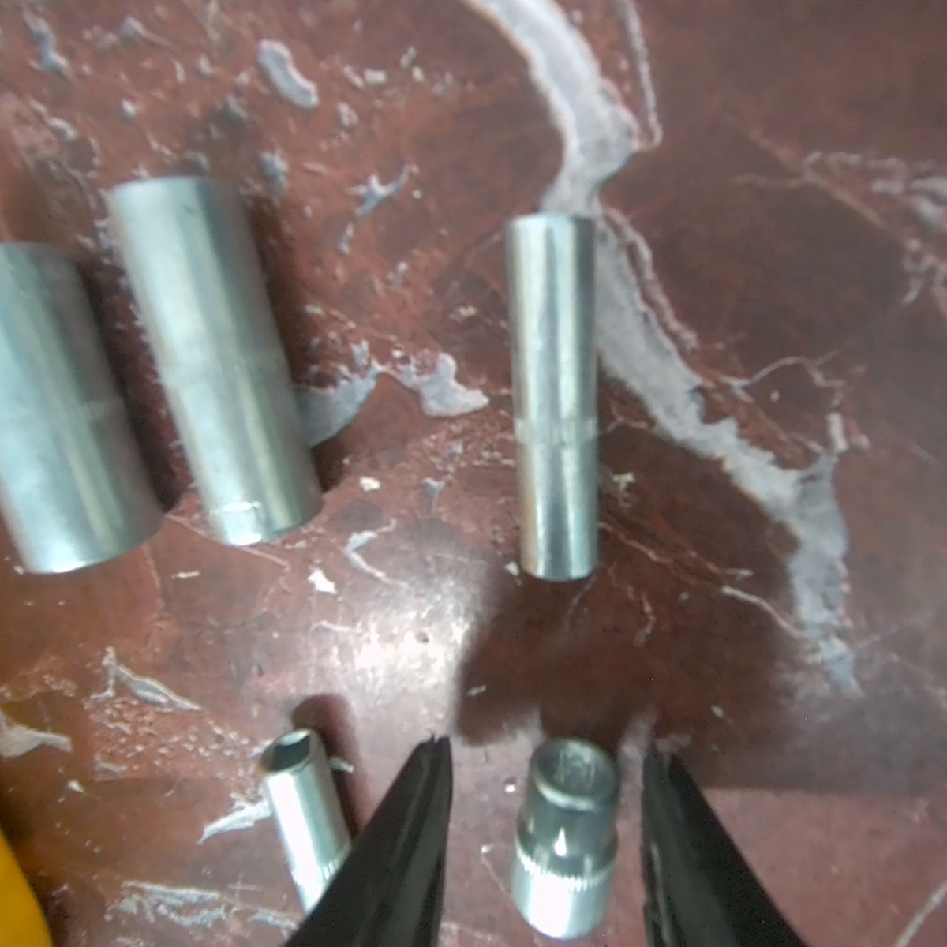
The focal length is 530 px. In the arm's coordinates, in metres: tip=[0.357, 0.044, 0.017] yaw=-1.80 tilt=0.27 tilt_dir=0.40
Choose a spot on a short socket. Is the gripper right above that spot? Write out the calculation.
Short socket: pixel (563, 829)
Where the gripper would land: (543, 770)
Offset right in the picture ≈ 0.005 m
Offset up in the picture ≈ -0.006 m
Picture right, in the arm's axes = (cos(yaw), sin(yaw)) = (cos(-1.80), sin(-1.80)) = (-0.227, -0.974)
Picture up, in the arm's axes = (-sin(yaw), cos(yaw)) = (0.974, -0.227)
Move = offset right × picture right + offset up × picture up = 0.005 × (-0.227, -0.974) + (-0.006) × (0.974, -0.227) = (-0.007, -0.004) m
Goal = tip + move = (0.357, 0.044) + (-0.007, -0.004) = (0.350, 0.040) m
Length of the move = √((-0.007)² + (-0.004)²) = 0.008 m
Lined up (within 0.02 m)? 0.008 < 0.02, so yes
